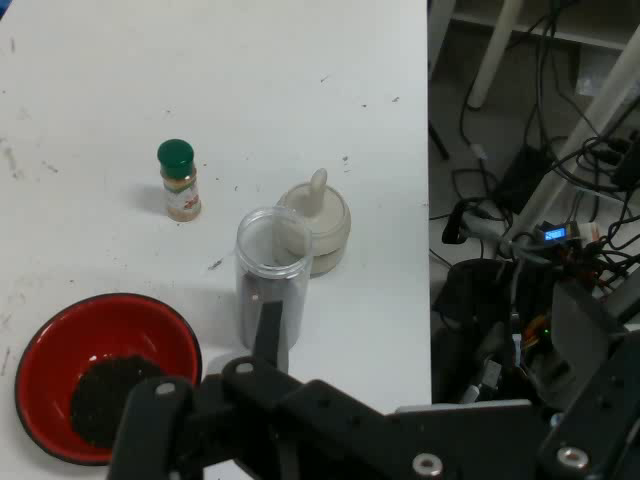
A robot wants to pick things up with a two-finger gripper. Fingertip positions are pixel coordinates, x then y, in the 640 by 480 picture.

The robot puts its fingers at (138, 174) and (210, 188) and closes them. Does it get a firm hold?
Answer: Yes

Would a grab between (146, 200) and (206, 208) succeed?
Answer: No

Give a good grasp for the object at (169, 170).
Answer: [[150, 174], [205, 168]]

